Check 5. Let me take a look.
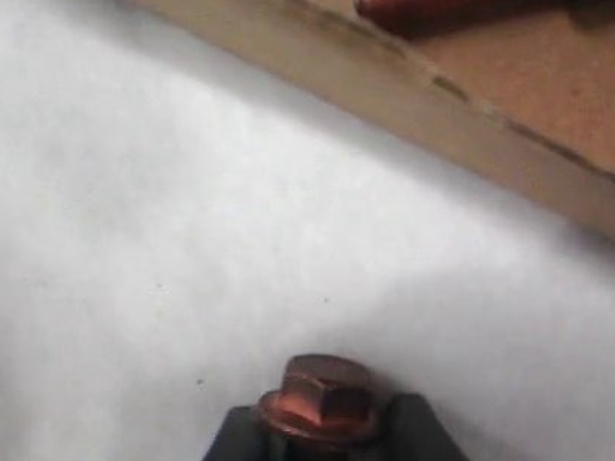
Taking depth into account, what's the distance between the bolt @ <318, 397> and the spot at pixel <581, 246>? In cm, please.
4.9
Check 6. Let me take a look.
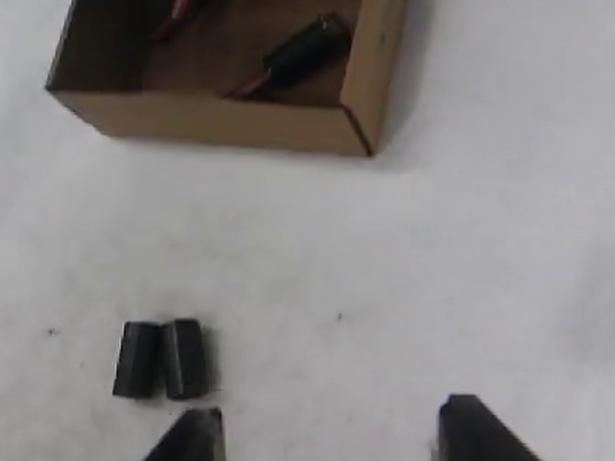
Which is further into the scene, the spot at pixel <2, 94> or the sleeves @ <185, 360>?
spot at pixel <2, 94>
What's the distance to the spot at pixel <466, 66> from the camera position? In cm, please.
34.4
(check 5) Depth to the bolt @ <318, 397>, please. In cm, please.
10.3
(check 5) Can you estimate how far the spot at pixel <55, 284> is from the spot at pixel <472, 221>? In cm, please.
7.2
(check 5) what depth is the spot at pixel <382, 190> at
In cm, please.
12.0
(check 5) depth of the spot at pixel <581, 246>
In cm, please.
11.7
